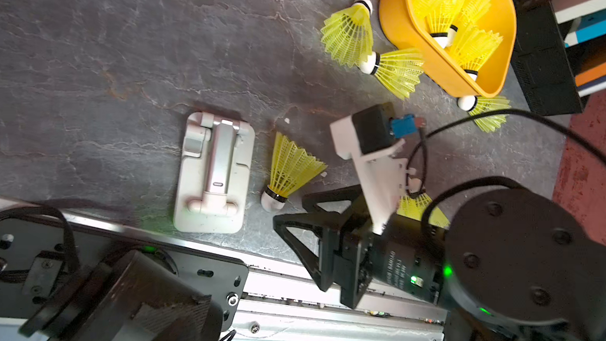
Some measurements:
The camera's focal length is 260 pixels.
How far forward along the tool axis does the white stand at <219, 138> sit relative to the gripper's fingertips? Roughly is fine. 0.18 m
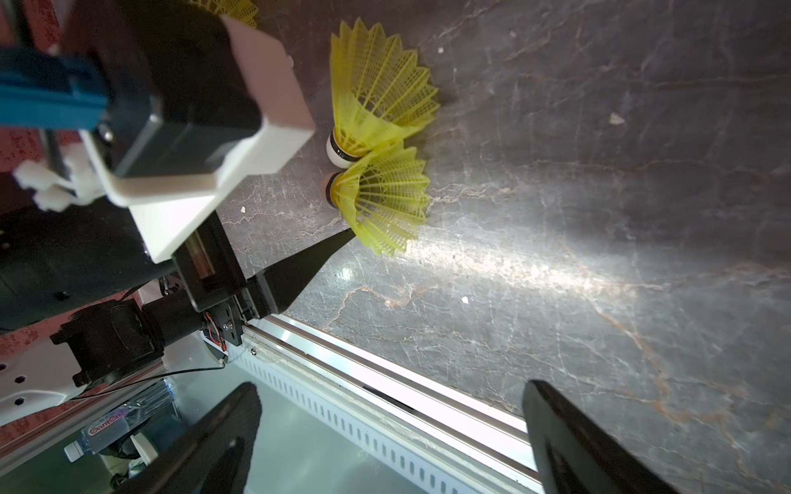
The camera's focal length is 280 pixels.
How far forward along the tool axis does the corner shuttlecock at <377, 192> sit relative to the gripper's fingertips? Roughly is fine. 0.11 m
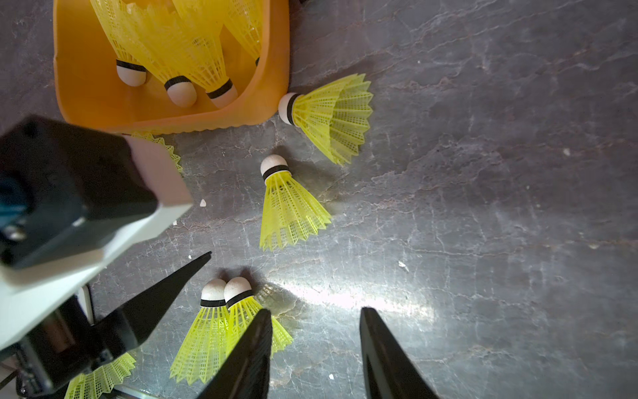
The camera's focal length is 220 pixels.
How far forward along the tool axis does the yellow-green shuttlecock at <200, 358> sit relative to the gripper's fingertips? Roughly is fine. 0.06 m
